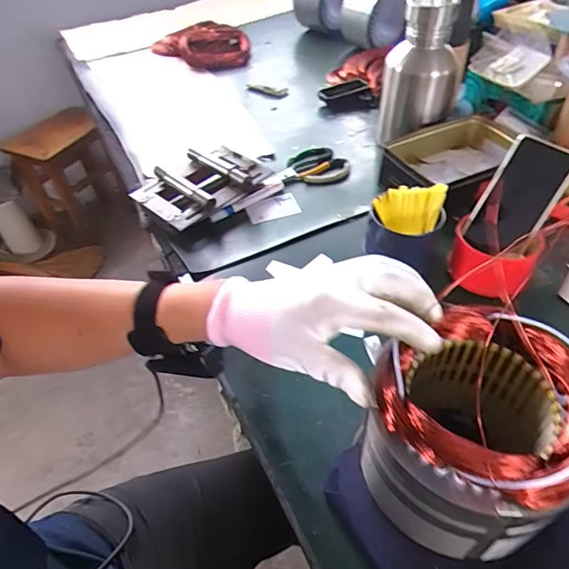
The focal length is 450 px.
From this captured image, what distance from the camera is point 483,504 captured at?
11.34 inches

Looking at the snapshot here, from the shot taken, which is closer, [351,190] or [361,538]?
[361,538]

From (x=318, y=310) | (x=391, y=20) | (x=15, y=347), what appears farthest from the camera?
(x=391, y=20)

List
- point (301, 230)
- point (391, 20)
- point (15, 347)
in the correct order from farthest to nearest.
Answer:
1. point (391, 20)
2. point (301, 230)
3. point (15, 347)

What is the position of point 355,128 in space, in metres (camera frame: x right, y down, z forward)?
(0.149, -0.326, 0.947)

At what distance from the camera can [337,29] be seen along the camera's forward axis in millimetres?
1325

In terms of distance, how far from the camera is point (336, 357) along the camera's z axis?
1.093ft

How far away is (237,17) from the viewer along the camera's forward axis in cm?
156.4

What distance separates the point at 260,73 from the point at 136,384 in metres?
1.024

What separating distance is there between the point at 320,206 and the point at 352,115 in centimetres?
28.1

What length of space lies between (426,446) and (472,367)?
12.1 centimetres

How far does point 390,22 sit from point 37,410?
1.499 meters

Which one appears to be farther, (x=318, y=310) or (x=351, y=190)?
(x=351, y=190)

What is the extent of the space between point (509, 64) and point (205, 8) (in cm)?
105.9

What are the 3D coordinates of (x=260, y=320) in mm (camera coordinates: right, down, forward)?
(-18, 27, 340)

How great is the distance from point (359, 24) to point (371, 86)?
29.6cm

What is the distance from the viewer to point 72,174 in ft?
6.219

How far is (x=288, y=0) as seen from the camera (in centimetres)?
145.5

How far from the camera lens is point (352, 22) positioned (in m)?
1.228

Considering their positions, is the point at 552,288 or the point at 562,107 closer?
the point at 552,288

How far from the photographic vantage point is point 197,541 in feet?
1.885

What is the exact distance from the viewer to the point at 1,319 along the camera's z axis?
39.5 cm

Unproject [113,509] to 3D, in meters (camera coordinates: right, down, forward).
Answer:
(-0.211, 0.277, 0.554)
